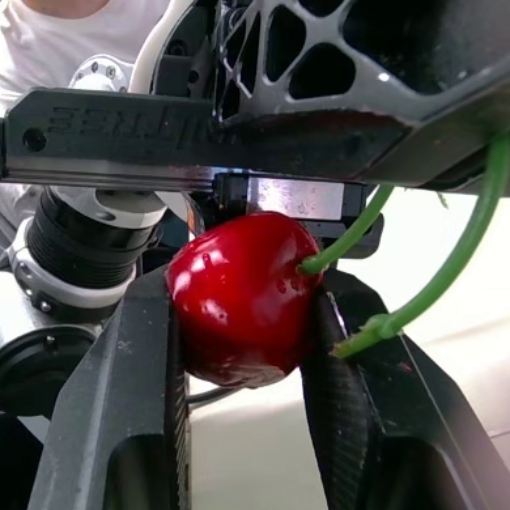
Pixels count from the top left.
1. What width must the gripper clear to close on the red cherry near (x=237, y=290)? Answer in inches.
0.9 inches
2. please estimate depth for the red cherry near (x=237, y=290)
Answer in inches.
2.9 inches
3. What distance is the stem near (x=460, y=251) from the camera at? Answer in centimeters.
6.1 centimeters
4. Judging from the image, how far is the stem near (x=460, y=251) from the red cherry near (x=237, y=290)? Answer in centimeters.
3.0 centimeters
